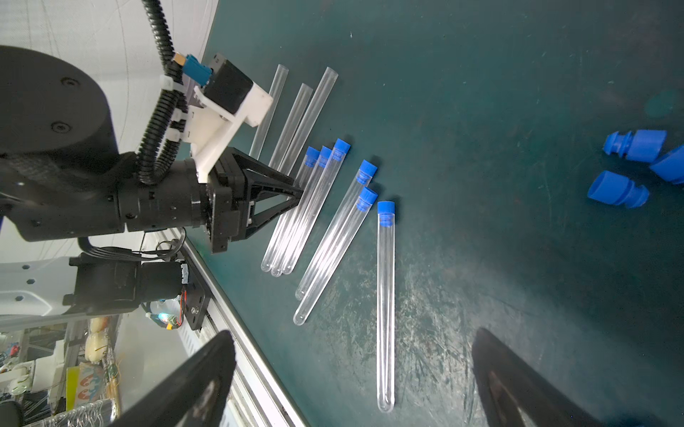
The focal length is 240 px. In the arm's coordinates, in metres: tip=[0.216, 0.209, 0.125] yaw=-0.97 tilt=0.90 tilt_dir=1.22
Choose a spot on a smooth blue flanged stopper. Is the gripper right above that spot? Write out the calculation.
Smooth blue flanged stopper: pixel (385, 206)
Going straight down, the gripper lands at: (438, 308)
Offset right in the picture ≈ -0.036 m
Offset up in the picture ≈ 0.078 m
Picture right, in the arm's axes = (cos(yaw), sin(yaw)) = (cos(-0.97), sin(-0.97)) = (0.565, -0.825)
Picture up, in the arm's axes = (-sin(yaw), cos(yaw)) = (0.825, 0.565)
Move = offset right · picture right + offset up · picture up = -0.036 · (0.565, -0.825) + 0.078 · (0.825, 0.565) = (0.044, 0.074) m
Target = tip + move = (0.216, 0.209) + (0.044, 0.074) = (0.260, 0.283) m
Distance to move = √(0.044² + 0.074²) = 0.086 m
Lined up (within 0.02 m)? 0.086 ≥ 0.02, so no
